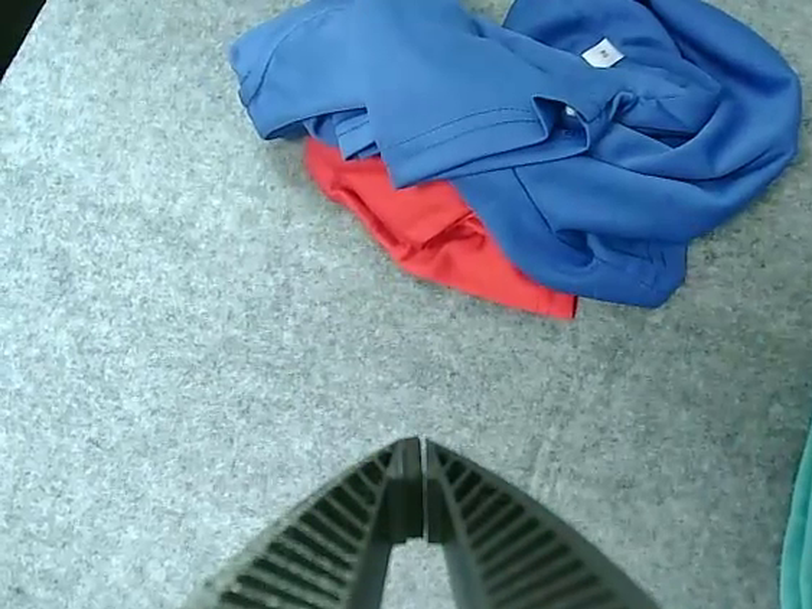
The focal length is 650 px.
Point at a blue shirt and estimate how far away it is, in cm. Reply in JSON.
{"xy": [577, 145], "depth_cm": 26.4}
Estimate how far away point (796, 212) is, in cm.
30.9
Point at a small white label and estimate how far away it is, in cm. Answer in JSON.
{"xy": [603, 54], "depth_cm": 32.6}
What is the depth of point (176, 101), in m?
0.36
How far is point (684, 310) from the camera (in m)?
0.31
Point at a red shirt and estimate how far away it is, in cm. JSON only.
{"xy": [433, 231], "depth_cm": 30.4}
